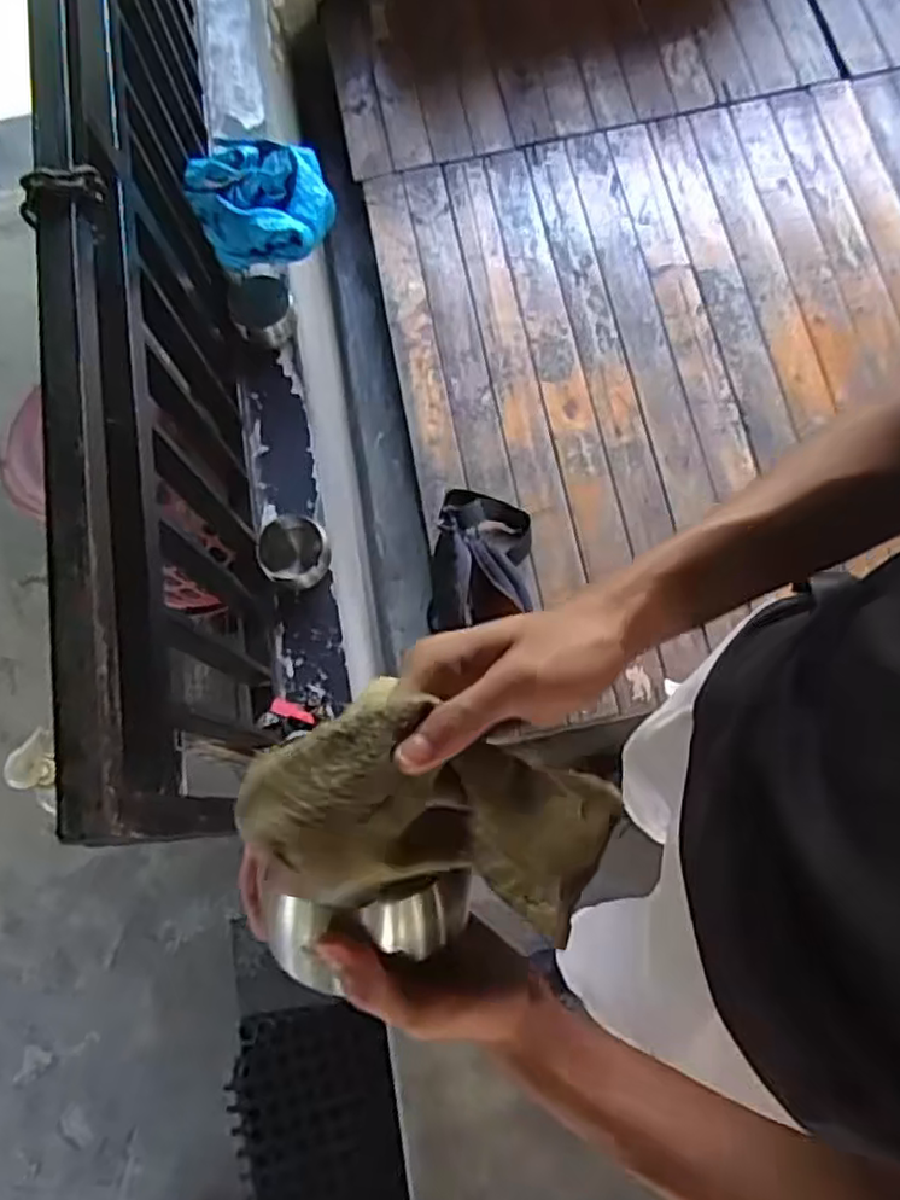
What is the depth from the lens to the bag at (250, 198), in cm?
111.3
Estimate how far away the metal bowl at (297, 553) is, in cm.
112.5
